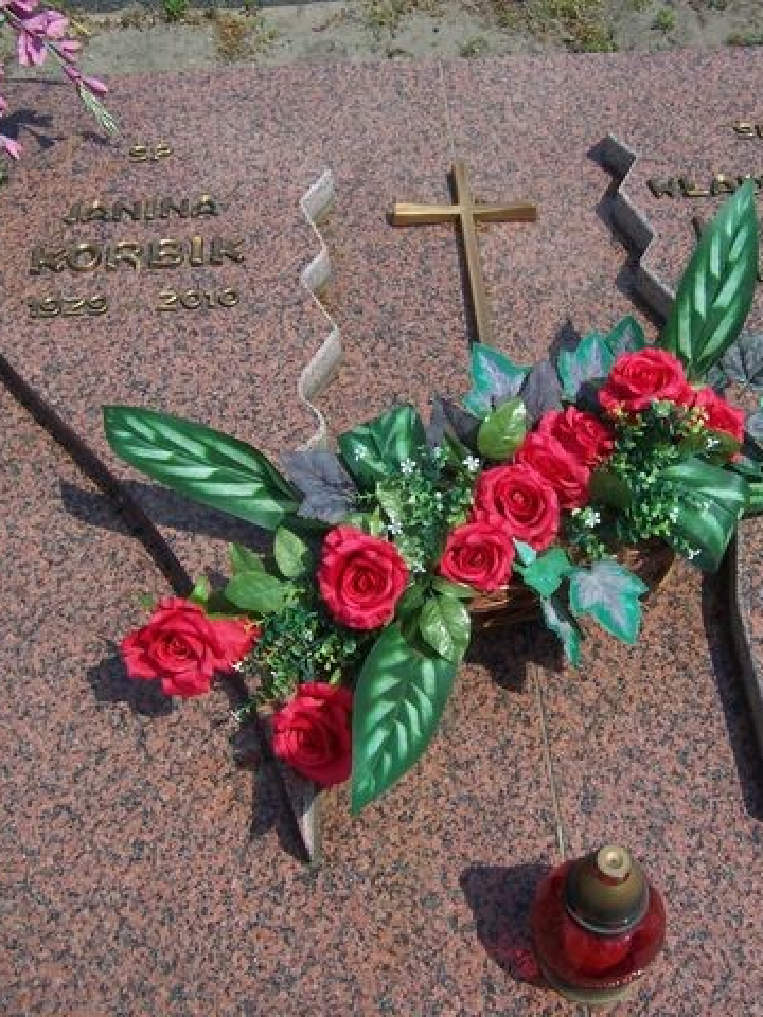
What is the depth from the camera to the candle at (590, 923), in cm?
95.6
